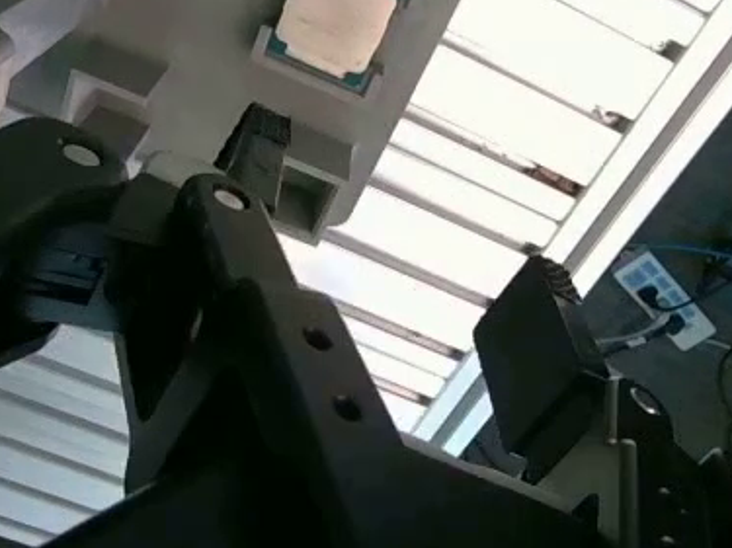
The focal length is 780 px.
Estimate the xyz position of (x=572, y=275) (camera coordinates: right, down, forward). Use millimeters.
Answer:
(111, 1, 417)

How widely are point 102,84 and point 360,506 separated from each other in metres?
0.29

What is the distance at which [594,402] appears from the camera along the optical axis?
0.12 meters

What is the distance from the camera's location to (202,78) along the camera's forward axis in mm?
355

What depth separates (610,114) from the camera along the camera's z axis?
1.227 ft

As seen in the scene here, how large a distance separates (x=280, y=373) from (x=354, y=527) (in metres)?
0.02

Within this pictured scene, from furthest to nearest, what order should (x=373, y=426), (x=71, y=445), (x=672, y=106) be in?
(x=71, y=445), (x=672, y=106), (x=373, y=426)

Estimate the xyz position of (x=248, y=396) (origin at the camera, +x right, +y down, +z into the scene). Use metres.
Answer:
(-0.013, 0.013, 0.084)

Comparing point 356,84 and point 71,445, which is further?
point 71,445

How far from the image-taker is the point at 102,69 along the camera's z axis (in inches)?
12.81

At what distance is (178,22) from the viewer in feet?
1.12

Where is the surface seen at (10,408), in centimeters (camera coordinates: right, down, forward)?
(-22.4, 8.5, 48.4)

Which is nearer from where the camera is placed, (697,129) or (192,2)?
(192,2)

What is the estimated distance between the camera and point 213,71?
353mm

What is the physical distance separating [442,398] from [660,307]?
3.353ft

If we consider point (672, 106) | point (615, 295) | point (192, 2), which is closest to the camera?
point (192, 2)

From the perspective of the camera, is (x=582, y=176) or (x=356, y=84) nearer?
(x=356, y=84)

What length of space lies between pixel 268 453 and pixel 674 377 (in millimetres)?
1557

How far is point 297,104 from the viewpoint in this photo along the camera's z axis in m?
0.36

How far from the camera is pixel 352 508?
6.8 cm

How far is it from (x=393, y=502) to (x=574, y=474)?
4.6 centimetres

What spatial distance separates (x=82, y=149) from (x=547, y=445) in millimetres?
86

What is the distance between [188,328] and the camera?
0.10 m
